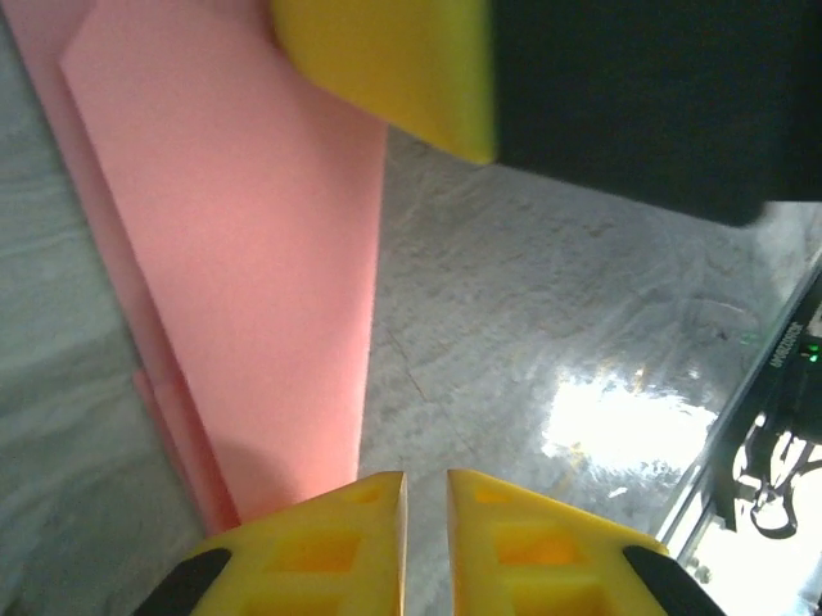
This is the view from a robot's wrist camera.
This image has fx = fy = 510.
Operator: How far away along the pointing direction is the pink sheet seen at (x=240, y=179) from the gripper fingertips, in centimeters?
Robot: 1.1 centimeters
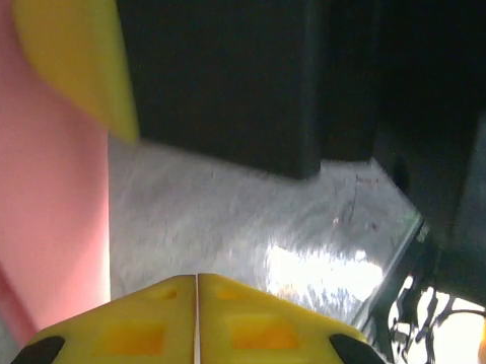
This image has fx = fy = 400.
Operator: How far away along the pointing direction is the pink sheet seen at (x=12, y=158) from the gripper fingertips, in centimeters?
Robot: 1.9 centimeters
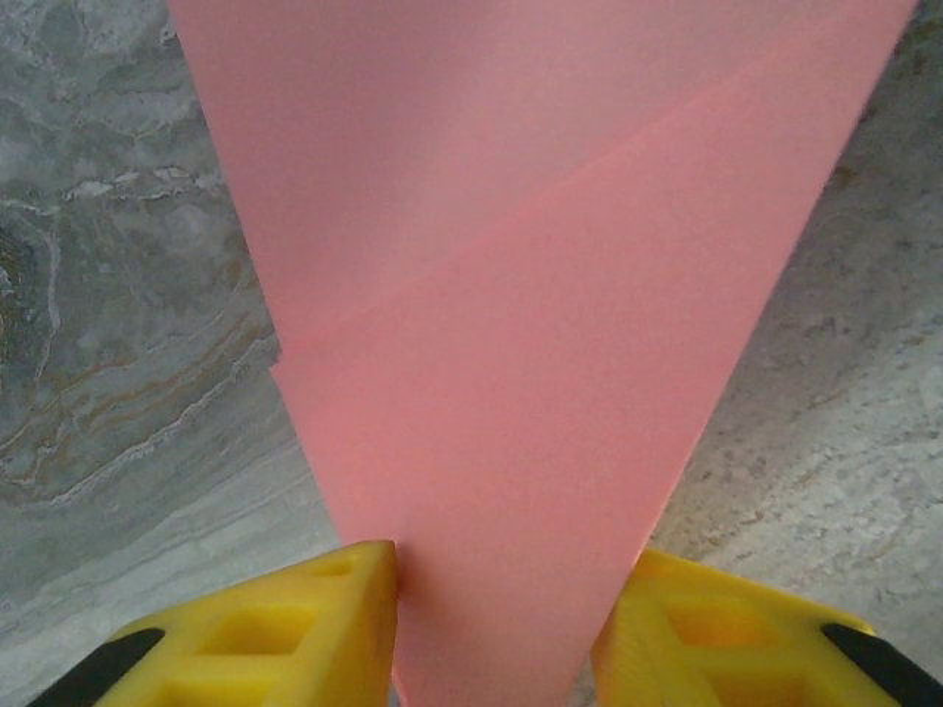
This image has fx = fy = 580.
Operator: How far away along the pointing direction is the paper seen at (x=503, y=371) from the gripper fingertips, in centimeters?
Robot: 1.4 centimeters
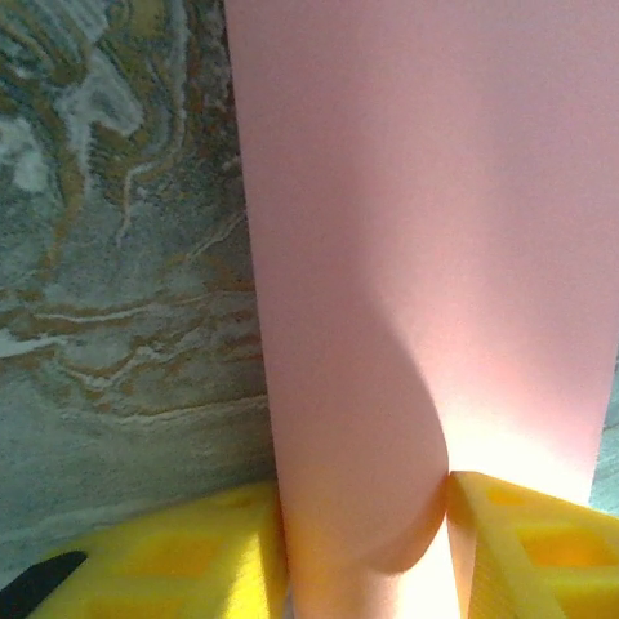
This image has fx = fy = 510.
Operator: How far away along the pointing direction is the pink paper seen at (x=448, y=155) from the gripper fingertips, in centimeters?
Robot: 0.9 centimeters
